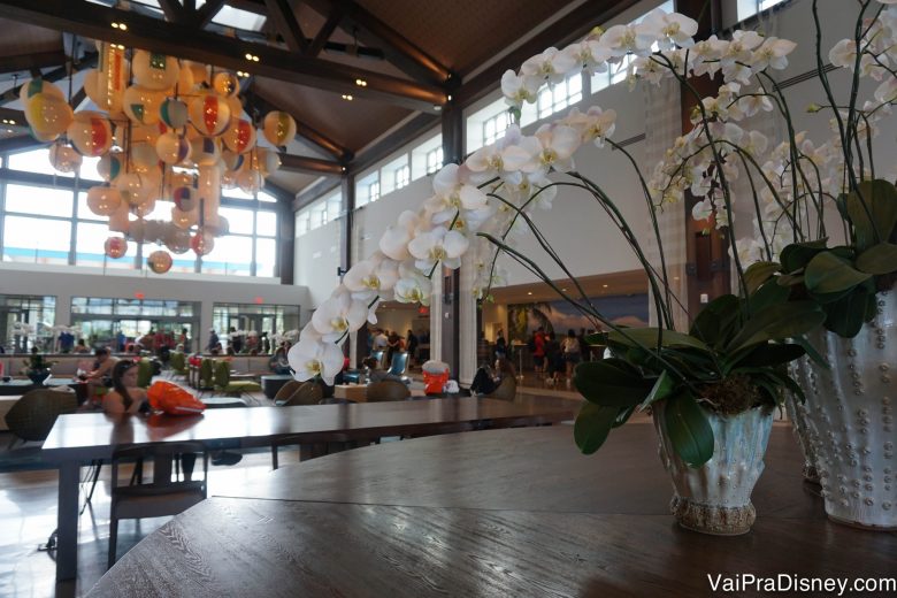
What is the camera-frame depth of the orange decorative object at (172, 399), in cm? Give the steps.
Opposite edges: (146, 393), (205, 405)
Actual size across the line of sight ≈ 35.6 cm
Size in the image = √((205 − 146)² + (405 − 393)²) = 60 px
Focal length ≈ 570 px
Depth = focal length × actual size ÷ size in the image = 570 × 35.6 ÷ 60 = 338.2 cm
